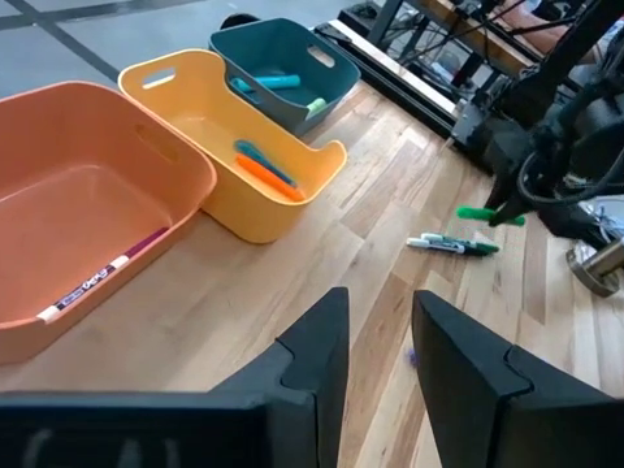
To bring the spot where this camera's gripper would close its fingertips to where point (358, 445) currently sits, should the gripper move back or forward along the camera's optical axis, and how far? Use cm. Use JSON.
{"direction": "forward", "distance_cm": 22.7}

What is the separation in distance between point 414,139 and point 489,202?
0.217 metres

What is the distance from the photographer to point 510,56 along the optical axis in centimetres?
154.0

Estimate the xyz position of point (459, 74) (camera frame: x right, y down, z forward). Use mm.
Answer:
(1081, -1165, 2998)

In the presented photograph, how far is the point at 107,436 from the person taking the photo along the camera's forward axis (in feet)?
0.119

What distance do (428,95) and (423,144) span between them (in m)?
0.201

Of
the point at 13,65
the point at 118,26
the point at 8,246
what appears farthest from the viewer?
the point at 118,26

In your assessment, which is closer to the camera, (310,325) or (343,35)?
(310,325)

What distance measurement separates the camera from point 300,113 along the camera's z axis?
485 millimetres

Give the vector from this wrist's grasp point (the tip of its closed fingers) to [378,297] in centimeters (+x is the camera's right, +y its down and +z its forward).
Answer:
(5.3, 4.8, 34.2)

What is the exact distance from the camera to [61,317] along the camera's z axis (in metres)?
0.271

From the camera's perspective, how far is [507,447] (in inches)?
2.22

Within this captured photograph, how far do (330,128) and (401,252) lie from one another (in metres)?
0.231

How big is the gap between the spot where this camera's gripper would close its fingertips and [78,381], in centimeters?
26.3

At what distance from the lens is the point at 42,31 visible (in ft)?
6.086

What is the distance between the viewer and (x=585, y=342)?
1.799 ft

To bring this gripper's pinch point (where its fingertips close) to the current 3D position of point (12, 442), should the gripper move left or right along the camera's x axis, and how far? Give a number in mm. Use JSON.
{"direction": "left", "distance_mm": 45}

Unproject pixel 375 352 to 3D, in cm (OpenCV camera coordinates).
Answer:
(6.1, 11.4, 40.0)

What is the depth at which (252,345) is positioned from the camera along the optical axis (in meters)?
0.356

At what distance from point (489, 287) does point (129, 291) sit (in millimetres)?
427

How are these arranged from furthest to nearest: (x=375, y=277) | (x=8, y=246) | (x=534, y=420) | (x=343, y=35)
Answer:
(x=343, y=35) → (x=375, y=277) → (x=8, y=246) → (x=534, y=420)

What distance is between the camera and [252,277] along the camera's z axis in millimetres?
400

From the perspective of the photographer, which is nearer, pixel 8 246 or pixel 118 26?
pixel 8 246

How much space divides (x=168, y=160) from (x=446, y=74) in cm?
314.8

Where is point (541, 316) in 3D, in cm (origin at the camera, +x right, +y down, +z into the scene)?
(31.2, 11.3, 54.5)

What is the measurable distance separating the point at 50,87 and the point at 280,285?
0.795 feet

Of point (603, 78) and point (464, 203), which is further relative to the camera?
point (464, 203)
